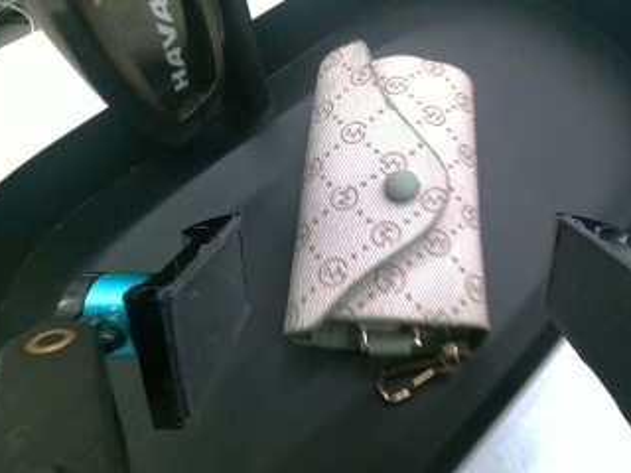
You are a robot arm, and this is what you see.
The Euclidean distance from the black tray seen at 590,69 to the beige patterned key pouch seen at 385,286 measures 150 mm.
